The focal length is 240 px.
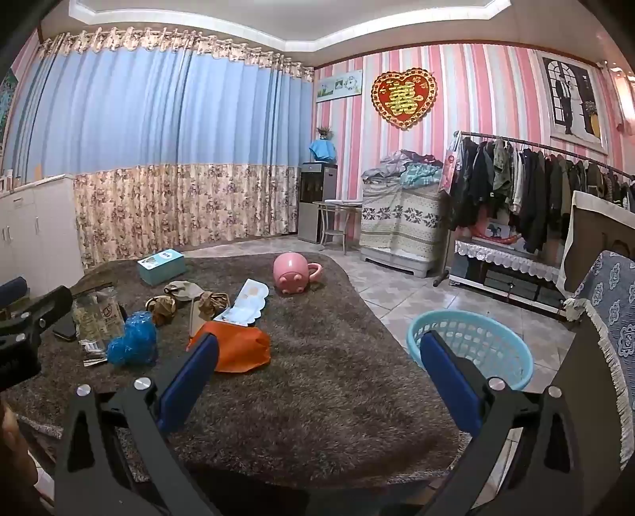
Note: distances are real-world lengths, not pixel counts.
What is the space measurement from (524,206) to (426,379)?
1804mm

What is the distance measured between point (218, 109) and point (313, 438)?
2985 millimetres

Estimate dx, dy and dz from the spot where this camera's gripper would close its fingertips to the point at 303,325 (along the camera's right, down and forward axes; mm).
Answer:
(-28, 72, 270)

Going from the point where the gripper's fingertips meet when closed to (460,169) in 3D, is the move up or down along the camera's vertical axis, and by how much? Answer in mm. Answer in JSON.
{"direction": "up", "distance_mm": 761}

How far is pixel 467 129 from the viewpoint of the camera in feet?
6.11

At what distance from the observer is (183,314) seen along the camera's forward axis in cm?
39.5

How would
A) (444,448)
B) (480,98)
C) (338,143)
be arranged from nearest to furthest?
(444,448) < (480,98) < (338,143)

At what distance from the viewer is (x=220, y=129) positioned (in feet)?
7.63

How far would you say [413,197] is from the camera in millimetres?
1990

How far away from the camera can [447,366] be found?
3.11 inches

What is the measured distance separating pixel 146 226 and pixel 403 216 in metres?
2.53

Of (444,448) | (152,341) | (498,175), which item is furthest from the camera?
(498,175)

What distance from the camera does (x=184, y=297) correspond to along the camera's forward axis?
42.4 centimetres

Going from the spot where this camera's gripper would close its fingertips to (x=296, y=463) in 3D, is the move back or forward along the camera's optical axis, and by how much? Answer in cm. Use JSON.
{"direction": "forward", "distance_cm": 4.4}

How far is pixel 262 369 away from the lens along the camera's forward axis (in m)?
0.29

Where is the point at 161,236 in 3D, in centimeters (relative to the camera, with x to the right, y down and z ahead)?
(-166.5, -25.1, 219.2)

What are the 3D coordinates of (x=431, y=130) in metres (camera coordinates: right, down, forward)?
(1.194, -1.371, 2.125)

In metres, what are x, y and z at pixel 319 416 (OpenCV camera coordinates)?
(0.000, 0.172, 0.229)

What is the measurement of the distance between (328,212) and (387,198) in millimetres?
994

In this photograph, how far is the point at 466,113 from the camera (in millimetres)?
1815

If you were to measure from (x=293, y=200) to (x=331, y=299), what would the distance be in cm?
296.2

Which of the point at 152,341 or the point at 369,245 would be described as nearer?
the point at 152,341

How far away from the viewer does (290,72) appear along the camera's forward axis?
104.67 inches

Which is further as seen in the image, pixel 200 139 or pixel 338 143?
pixel 338 143

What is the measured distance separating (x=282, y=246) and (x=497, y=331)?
2620 mm

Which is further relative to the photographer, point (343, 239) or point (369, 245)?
point (343, 239)

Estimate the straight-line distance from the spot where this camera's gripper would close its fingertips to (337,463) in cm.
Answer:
16.6
